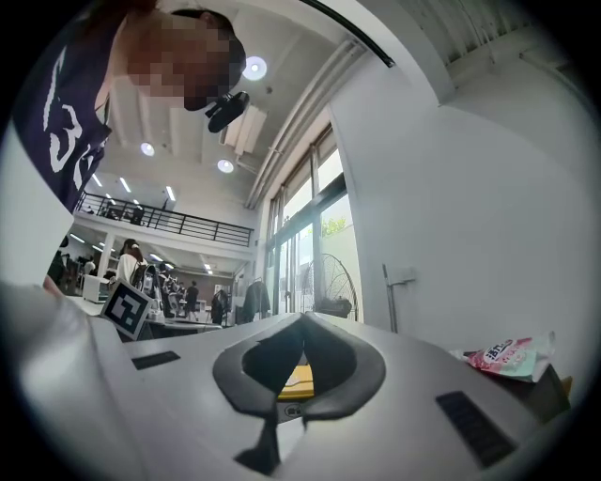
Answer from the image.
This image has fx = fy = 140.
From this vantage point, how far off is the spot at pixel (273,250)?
roughly 13.2 feet

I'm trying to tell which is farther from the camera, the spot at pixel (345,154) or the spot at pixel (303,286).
the spot at pixel (303,286)

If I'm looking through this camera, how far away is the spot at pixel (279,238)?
roughly 12.0 feet

